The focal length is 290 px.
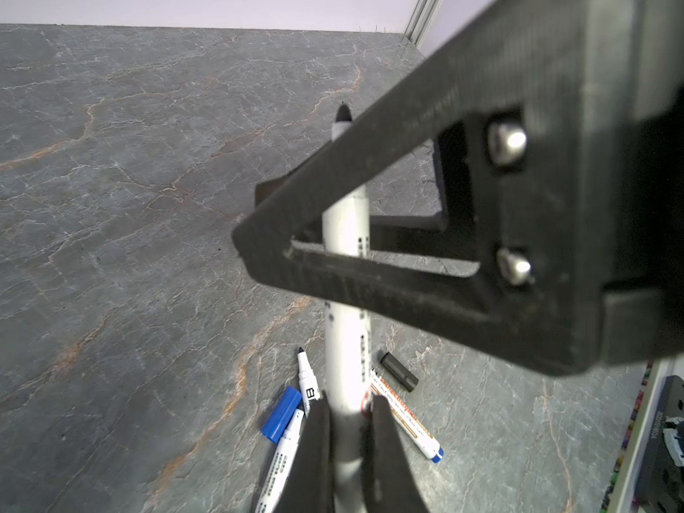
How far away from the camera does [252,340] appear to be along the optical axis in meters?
0.238

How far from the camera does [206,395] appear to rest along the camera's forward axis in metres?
0.211

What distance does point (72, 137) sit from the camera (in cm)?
27.0

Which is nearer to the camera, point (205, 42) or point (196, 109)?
point (196, 109)

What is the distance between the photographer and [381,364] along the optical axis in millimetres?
258

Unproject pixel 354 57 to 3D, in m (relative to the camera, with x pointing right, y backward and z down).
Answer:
(0.023, -0.520, -0.339)

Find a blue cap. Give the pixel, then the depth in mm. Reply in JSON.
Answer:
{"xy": [281, 413], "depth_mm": 210}

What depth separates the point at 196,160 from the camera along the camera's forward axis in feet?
0.996

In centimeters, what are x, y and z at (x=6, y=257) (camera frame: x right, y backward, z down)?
(-24.4, -21.0, 0.0)

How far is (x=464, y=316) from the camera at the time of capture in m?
0.061

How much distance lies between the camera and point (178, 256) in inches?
9.86

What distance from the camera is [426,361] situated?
28.1cm

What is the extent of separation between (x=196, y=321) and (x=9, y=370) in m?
0.106

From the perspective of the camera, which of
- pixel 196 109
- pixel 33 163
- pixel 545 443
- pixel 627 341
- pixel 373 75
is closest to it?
pixel 627 341

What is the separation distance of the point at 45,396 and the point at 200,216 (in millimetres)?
158

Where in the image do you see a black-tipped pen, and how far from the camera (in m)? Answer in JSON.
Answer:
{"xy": [345, 337], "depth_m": 0.079}

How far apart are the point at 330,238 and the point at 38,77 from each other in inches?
15.78

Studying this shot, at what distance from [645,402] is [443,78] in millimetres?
501

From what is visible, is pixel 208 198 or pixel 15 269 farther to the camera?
pixel 208 198

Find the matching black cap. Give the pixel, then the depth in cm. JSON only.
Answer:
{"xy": [399, 378], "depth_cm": 25.4}
